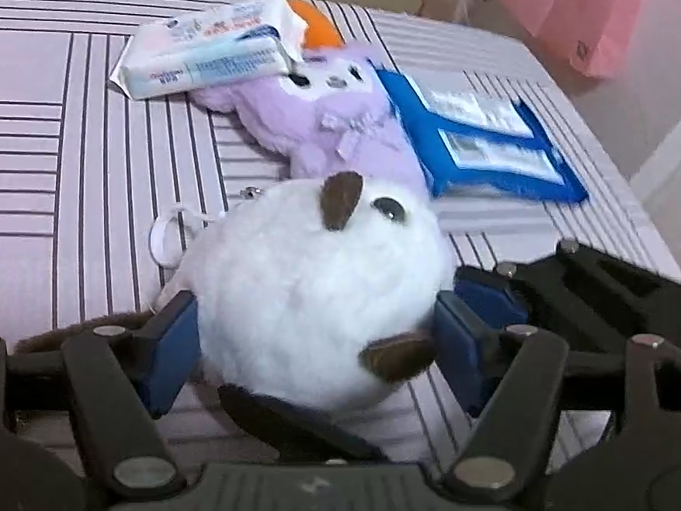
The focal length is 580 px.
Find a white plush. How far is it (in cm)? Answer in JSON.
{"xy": [293, 298], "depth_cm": 13.4}
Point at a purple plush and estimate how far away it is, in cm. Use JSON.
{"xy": [328, 116], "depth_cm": 25.1}
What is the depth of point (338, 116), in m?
0.25
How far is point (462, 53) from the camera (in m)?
0.41
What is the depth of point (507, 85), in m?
0.40
